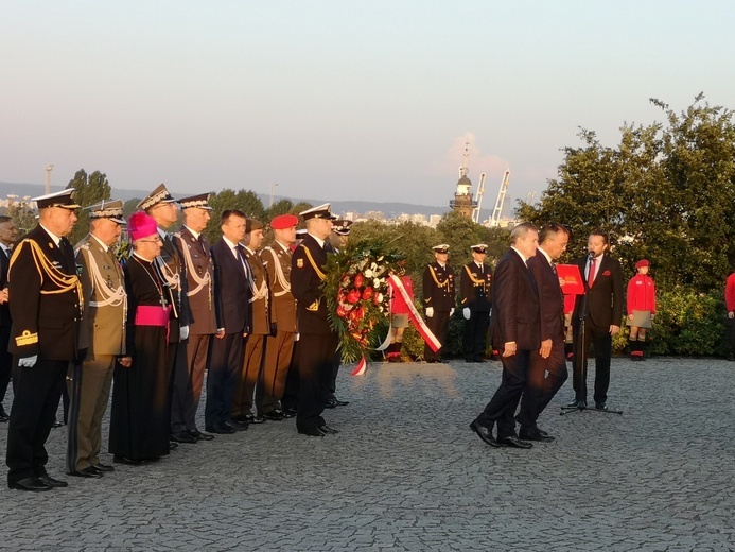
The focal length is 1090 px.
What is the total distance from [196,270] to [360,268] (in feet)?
5.17

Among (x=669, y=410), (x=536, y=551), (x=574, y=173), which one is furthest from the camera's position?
(x=574, y=173)

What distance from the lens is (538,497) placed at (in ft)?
26.0

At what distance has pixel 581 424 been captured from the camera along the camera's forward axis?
38.3 feet

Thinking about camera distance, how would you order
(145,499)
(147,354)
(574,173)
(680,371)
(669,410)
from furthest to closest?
(574,173), (680,371), (669,410), (147,354), (145,499)

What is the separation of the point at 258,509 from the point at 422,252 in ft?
207

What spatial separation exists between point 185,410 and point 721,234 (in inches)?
764

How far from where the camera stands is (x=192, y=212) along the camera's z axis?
10484mm

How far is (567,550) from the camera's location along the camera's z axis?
21.1ft

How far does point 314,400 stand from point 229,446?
41.4 inches

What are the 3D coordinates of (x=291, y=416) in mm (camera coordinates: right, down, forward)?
(-847, 1558, 12047)

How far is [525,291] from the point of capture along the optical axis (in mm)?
10289

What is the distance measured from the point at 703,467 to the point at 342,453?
10.2ft

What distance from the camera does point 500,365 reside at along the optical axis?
1839 centimetres

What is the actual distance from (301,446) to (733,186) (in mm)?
19762

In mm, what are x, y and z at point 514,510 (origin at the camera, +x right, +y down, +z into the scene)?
(1017, 1613, 7496)

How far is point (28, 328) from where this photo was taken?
26.0 feet

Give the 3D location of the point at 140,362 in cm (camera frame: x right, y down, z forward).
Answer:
(-191, 73, 912)

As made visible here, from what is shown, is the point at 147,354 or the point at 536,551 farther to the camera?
the point at 147,354

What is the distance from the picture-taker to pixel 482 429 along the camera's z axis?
1016 cm

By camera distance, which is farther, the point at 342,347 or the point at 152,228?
the point at 342,347

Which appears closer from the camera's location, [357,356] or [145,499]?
[145,499]

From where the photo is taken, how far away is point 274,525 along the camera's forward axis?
6.91 metres
